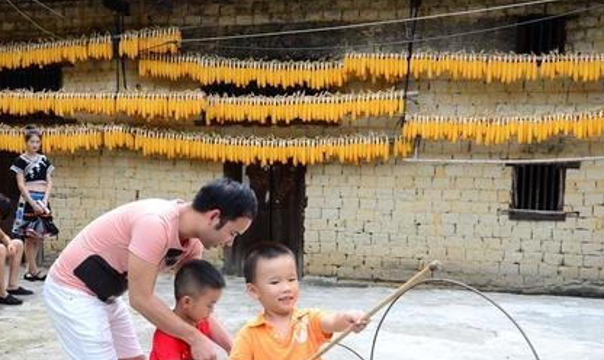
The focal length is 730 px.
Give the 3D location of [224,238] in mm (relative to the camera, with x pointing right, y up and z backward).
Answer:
(-317, -240, -2964)

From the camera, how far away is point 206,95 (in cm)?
1023

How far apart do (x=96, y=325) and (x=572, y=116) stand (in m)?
7.57

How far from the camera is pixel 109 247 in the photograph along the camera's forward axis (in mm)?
3172

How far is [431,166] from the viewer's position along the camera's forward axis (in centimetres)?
1008

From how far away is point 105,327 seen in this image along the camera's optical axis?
3.25 m

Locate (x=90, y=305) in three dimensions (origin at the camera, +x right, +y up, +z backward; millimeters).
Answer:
(-948, -565, -3210)

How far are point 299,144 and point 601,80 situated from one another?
155 inches

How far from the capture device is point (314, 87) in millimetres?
9924

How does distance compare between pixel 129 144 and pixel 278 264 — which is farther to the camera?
pixel 129 144

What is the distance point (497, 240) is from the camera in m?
9.97

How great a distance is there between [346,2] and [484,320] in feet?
15.7

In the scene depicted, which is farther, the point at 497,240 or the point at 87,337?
the point at 497,240

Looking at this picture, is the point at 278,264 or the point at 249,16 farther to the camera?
the point at 249,16

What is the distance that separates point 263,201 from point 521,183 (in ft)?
11.6

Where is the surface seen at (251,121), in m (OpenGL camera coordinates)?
(-0.71, 0.83, -10.26)

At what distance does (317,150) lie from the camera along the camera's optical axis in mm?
9863

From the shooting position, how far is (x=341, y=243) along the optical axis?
10.4 m

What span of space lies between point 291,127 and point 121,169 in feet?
8.73

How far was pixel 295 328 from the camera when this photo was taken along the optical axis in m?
2.82

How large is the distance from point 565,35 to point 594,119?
1258 millimetres
